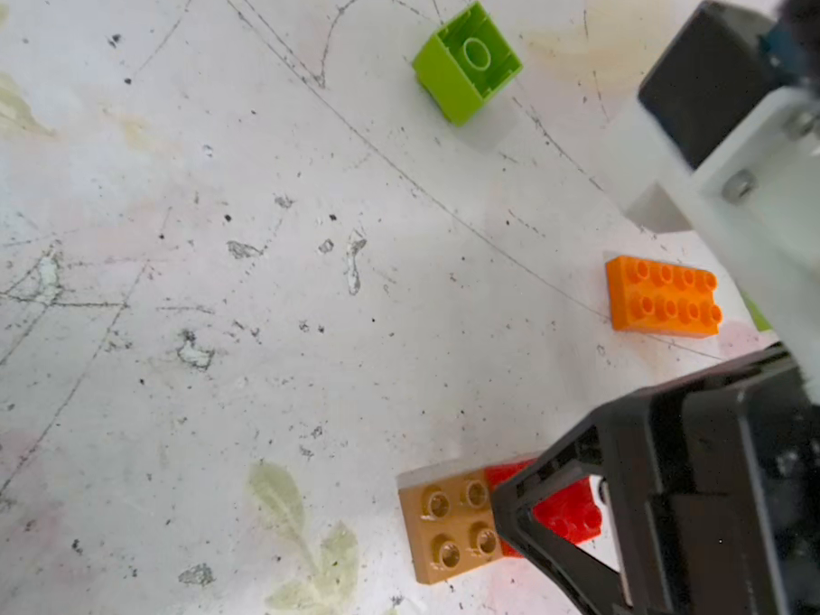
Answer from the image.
<question>I'm curious, is the orange brick at (659, 296) narrower than 60 millimetres? Reply YES or NO.</question>
<answer>YES</answer>
<question>Horizontal direction for moving the orange brick at (659, 296) to the green square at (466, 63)? (left/right)</question>
<answer>left</answer>
<question>Is the width of the green square smaller than 19 millimetres? Reply YES or NO.</question>
<answer>NO</answer>
<question>can you tell me if the green square is down or up from the orange brick at (659, 296) in the picture?</question>
<answer>up</answer>
